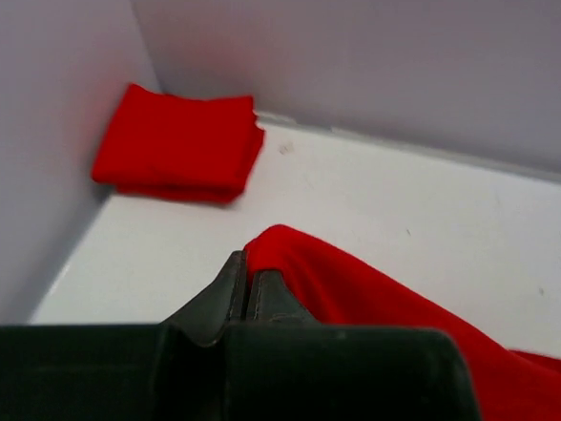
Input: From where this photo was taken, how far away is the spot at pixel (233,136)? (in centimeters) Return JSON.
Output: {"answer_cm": 64.2}
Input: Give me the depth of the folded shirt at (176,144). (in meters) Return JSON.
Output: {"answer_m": 0.633}
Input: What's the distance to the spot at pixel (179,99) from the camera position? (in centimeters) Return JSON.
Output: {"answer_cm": 69.6}
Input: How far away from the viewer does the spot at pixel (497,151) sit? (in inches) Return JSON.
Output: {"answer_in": 27.0}
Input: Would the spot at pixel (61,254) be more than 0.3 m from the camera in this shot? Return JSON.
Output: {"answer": true}
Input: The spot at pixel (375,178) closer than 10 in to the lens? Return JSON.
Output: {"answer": false}
